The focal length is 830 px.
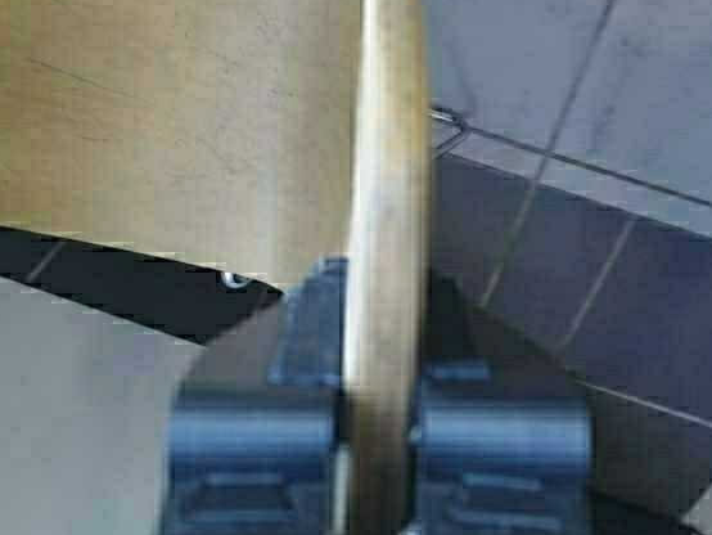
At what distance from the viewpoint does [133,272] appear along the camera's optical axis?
1.059m

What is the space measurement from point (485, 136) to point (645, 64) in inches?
7.22

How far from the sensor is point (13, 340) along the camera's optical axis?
940 millimetres

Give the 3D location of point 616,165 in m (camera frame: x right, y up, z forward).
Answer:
(0.285, 0.112, 0.898)

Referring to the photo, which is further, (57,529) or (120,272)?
(120,272)

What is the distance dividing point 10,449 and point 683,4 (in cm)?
78.7

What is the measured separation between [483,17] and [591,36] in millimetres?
109

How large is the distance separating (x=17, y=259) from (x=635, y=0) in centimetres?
76.5

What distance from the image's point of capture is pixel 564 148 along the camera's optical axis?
0.899m

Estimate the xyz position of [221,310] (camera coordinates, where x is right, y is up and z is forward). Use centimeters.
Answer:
(-16.7, -5.4, 105.0)

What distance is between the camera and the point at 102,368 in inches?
36.98

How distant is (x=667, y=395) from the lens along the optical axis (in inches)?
43.32

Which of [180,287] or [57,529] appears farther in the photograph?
[180,287]

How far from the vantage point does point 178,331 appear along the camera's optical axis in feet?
3.318

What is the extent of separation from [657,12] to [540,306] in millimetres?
396

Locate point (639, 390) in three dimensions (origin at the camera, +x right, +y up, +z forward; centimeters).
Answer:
(37.9, -16.5, 110.2)

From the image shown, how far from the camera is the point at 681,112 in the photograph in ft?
2.776

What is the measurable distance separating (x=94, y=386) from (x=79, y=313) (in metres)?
0.111

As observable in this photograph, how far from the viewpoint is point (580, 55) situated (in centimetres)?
83.2

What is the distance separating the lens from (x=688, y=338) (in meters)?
1.041
